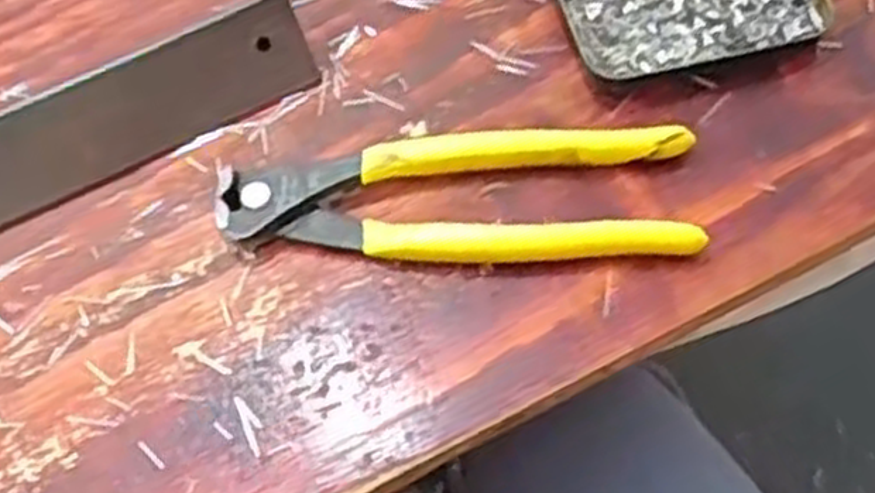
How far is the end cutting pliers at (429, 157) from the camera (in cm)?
37.5
